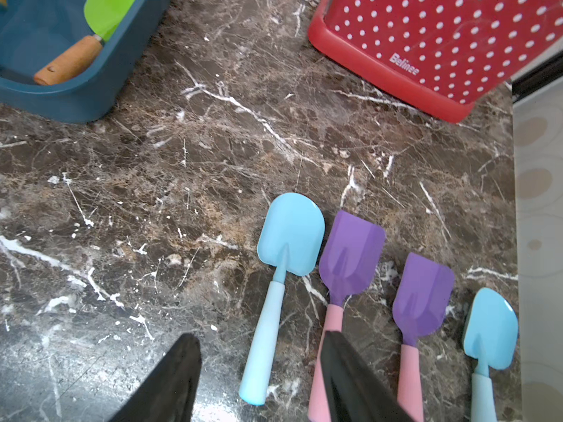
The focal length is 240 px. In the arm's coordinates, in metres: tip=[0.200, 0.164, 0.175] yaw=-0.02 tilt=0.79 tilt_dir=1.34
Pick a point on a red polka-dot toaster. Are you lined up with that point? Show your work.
Red polka-dot toaster: pixel (436, 51)
Where the gripper would land, going straight down: (229, 309)
Offset right in the picture ≈ 0.244 m
Offset up in the picture ≈ 0.292 m
Picture right, in the arm's axes = (cos(yaw), sin(yaw)) = (cos(-0.02), sin(-0.02)) = (1.000, -0.020)
Picture up, in the arm's axes = (-sin(yaw), cos(yaw)) = (0.020, 1.000)
Move = offset right * picture right + offset up * picture up = 0.244 * (1.000, -0.020) + 0.292 * (0.020, 1.000) = (0.250, 0.287) m
New position = tip + move = (0.200, 0.164) + (0.250, 0.287) = (0.450, 0.451) m
Length of the move = sqrt(0.250^2 + 0.287^2) = 0.381 m
Lined up (within 0.02 m)? 0.381 >= 0.02, so no
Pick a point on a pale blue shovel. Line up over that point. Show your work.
Pale blue shovel: pixel (491, 330)
Where the gripper would land, going straight down: (229, 309)
Offset right in the picture ≈ 0.327 m
Offset up in the picture ≈ -0.025 m
Picture right, in the arm's axes = (cos(yaw), sin(yaw)) = (cos(-0.02), sin(-0.02)) = (1.000, -0.020)
Picture up, in the arm's axes = (-sin(yaw), cos(yaw)) = (0.020, 1.000)
Move = offset right * picture right + offset up * picture up = 0.327 * (1.000, -0.020) + (-0.025) * (0.020, 1.000) = (0.327, -0.032) m
New position = tip + move = (0.200, 0.164) + (0.327, -0.032) = (0.527, 0.132) m
Length of the move = sqrt(0.327^2 + (-0.032)^2) = 0.329 m
Already lined up (within 0.02 m)? 0.329 >= 0.02, so no
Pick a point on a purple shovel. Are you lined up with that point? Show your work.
Purple shovel: pixel (350, 258)
Where the gripper would land, going straight down: (229, 309)
Offset right in the picture ≈ 0.136 m
Offset up in the picture ≈ 0.052 m
Picture right, in the arm's axes = (cos(yaw), sin(yaw)) = (cos(-0.02), sin(-0.02)) = (1.000, -0.020)
Picture up, in the arm's axes = (-sin(yaw), cos(yaw)) = (0.020, 1.000)
Move = offset right * picture right + offset up * picture up = 0.136 * (1.000, -0.020) + 0.052 * (0.020, 1.000) = (0.137, 0.049) m
New position = tip + move = (0.200, 0.164) + (0.137, 0.049) = (0.337, 0.213) m
Length of the move = sqrt(0.137^2 + 0.049^2) = 0.145 m
Lined up (within 0.02 m)? 0.145 >= 0.02, so no
